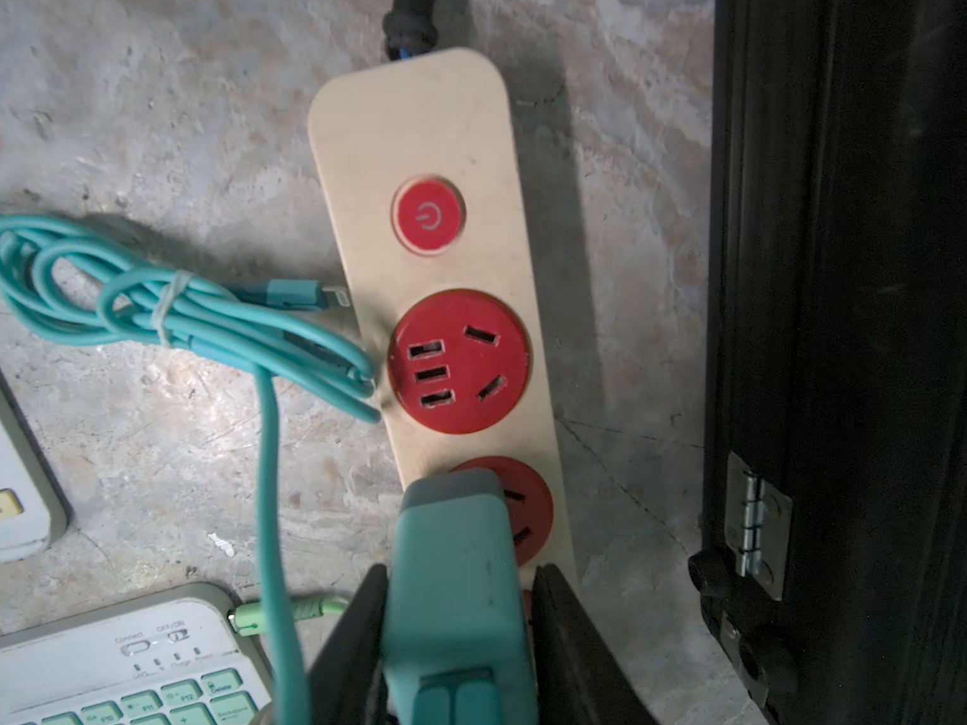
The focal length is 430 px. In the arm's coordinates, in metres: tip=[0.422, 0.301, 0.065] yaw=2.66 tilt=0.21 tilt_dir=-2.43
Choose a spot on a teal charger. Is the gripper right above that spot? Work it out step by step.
Teal charger: at (455, 644)
Going straight down, the gripper lands at: (454, 591)
Offset right in the picture: about -0.001 m
Offset up in the picture: about 0.006 m (measured in the arm's xy plane; from this camera angle, the point appears below the landing spot)
Picture right, in the arm's axes = (cos(yaw), sin(yaw)) = (cos(2.66), sin(2.66)) = (-0.886, 0.463)
Picture up, in the arm's axes = (-sin(yaw), cos(yaw)) = (-0.463, -0.886)
Move = offset right * picture right + offset up * picture up = -0.001 * (-0.886, 0.463) + 0.006 * (-0.463, -0.886) = (-0.002, -0.006) m
New position = tip + move = (0.422, 0.301) + (-0.002, -0.006) = (0.420, 0.295) m
Length of the move = sqrt((-0.002)^2 + (-0.006)^2) = 0.006 m
Lined up (within 0.02 m)? 0.006 < 0.02, so yes
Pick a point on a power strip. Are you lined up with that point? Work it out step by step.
Power strip: at (409, 123)
Going straight down, the gripper lands at: (454, 591)
Offset right in the picture: about -0.008 m
Offset up in the picture: about 0.094 m
Picture right, in the arm's axes = (cos(yaw), sin(yaw)) = (cos(2.66), sin(2.66)) = (-0.886, 0.463)
Picture up, in the arm's axes = (-sin(yaw), cos(yaw)) = (-0.463, -0.886)
Move = offset right * picture right + offset up * picture up = -0.008 * (-0.886, 0.463) + 0.094 * (-0.463, -0.886) = (-0.036, -0.087) m
New position = tip + move = (0.422, 0.301) + (-0.036, -0.087) = (0.386, 0.214) m
Length of the move = sqrt((-0.036)^2 + (-0.087)^2) = 0.094 m
Lined up (within 0.02 m)? 0.094 >= 0.02, so no
